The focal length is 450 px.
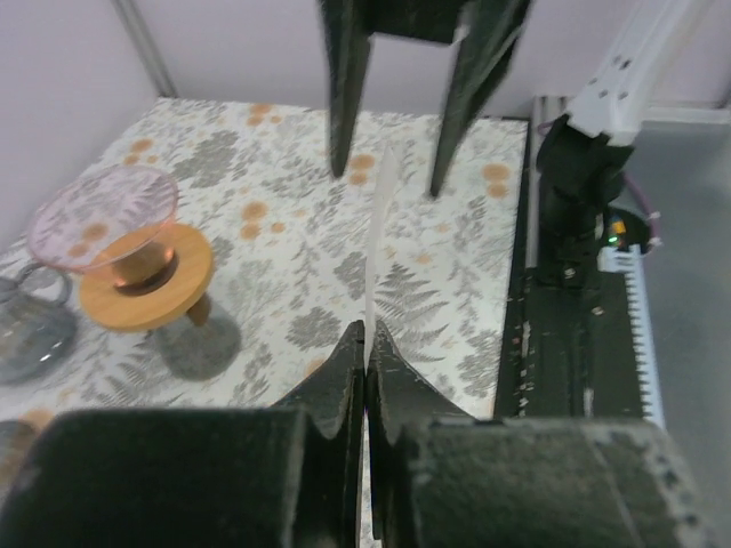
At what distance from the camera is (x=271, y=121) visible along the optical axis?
31.22 inches

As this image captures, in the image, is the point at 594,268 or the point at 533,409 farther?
the point at 594,268

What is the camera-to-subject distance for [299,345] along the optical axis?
504mm

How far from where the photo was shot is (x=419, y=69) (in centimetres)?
76.9

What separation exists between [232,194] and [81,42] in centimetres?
38.2

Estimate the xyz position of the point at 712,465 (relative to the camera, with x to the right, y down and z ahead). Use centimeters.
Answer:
(29.8, 16.7, 38.8)

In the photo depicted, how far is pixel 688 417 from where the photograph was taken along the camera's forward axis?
41.5cm

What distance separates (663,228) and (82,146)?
901 millimetres

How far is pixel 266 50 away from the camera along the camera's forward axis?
81.0 cm

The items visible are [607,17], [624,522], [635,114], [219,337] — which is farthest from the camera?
[607,17]

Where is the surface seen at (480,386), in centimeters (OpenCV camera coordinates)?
(11.0, 11.3, 45.6)

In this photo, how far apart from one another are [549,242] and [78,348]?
584mm

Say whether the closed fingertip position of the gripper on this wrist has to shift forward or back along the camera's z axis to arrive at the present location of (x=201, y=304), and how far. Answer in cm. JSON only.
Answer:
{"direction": "forward", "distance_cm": 28.0}

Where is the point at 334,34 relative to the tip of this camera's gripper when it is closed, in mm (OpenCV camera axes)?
(-12, -106, 11)

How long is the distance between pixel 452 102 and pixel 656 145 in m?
0.64

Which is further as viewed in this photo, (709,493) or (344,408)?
(709,493)

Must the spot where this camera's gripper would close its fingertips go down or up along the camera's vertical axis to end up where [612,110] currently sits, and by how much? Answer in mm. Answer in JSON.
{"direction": "up", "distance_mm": 178}

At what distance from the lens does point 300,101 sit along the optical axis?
34.26 inches

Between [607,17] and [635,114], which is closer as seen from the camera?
[635,114]

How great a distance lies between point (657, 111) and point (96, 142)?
0.94m

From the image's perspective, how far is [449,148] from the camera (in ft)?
0.56

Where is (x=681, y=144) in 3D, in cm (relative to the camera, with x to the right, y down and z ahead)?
(45.6, -19.3, 65.3)

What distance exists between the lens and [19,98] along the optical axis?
65.2 centimetres

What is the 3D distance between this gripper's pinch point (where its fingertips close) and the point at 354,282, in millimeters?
404

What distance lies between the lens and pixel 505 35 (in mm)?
176

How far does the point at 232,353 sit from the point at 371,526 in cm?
46.9

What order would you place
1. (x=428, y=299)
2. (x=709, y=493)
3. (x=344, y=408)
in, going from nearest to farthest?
(x=344, y=408)
(x=709, y=493)
(x=428, y=299)
